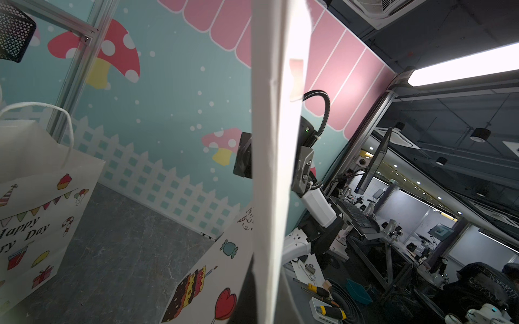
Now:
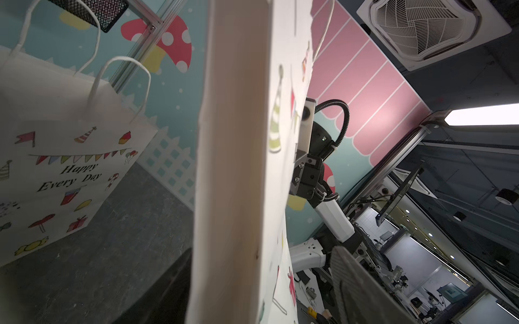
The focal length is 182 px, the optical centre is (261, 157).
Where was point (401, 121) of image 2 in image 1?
[368, 89]
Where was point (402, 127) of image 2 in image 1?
[370, 94]
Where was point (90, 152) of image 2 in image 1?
[22, 210]
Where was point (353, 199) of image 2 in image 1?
[334, 176]
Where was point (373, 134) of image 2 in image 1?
[343, 108]
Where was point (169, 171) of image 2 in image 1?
[145, 188]
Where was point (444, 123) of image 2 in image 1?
[408, 85]
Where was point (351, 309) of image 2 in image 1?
on the gripper
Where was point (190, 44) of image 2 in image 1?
[134, 49]
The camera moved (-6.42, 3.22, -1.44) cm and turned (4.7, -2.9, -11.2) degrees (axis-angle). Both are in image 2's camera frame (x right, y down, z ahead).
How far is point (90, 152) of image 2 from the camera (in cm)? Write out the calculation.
Same point in image 1: (22, 210)
Lens distortion: small
With the camera's turn undone = (22, 210) rotated by (-4.7, 2.9, 11.2) degrees = (35, 178)
Parallax in x = 35 - 90 = -55 px
Pixels from centre = 35 - 261 = -226 px
Depth = (focal length * move right - pixels from centre * move ahead) / parallax = (182 * (-6.42) - (-226) * (-1.44)) / (-55) = (-1168.44 - 325.44) / (-55) = -1493.88 / (-55) = 27.2 cm
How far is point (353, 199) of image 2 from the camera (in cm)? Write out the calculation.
Same point in image 1: (334, 176)
Lens distortion: small
With the camera's turn undone = (334, 176) rotated by (-4.7, 2.9, 11.2) degrees = (339, 207)
Parallax in x = 339 - 353 = -14 px
Pixels from centre = 339 - 261 = 78 px
Depth = (focal length * move right - pixels from centre * move ahead) / parallax = (182 * (-6.42) - 78 * (-1.44)) / (-14) = (-1168.44 - (-112.32)) / (-14) = -1056.12 / (-14) = 75.4 cm
